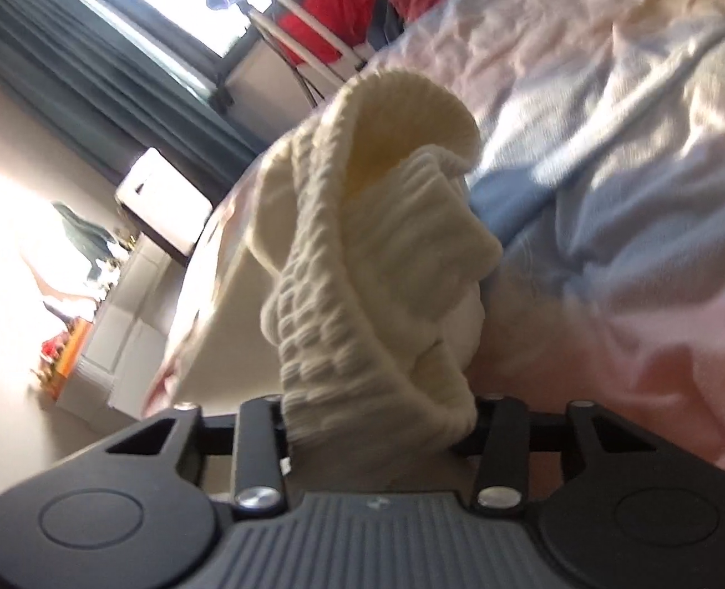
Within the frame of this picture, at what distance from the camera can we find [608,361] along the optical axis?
0.144 meters

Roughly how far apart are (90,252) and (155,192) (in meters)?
0.618

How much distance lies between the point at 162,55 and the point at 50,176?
2.784 ft

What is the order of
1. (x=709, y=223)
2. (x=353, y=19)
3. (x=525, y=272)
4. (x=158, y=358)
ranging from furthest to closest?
(x=158, y=358)
(x=353, y=19)
(x=525, y=272)
(x=709, y=223)

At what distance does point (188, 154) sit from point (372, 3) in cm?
114.8

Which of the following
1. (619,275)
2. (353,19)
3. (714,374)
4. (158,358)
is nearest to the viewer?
(714,374)

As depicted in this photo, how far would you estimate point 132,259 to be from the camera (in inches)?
56.84

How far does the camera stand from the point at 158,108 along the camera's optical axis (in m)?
1.636

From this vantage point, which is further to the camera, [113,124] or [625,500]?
[113,124]

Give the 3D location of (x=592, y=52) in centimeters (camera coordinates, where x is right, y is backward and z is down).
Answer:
(18.4, -25.3, -19.5)

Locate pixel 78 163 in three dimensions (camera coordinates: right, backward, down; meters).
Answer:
(-1.560, -1.782, -0.699)

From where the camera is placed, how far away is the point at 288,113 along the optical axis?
5.780ft

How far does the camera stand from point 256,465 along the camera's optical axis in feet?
0.226

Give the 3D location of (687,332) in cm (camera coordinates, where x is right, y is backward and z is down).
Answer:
(12.1, -11.9, 1.5)

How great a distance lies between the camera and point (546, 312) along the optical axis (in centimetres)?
18.5

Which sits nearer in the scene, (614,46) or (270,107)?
(614,46)

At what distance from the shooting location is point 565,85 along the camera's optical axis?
252mm

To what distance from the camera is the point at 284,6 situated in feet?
3.619

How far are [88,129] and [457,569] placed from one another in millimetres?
2345

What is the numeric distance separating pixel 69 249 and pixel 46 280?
0.725ft

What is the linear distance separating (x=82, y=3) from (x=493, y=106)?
2.077 m

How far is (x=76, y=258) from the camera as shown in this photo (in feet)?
5.211

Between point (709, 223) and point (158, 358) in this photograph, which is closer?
point (709, 223)
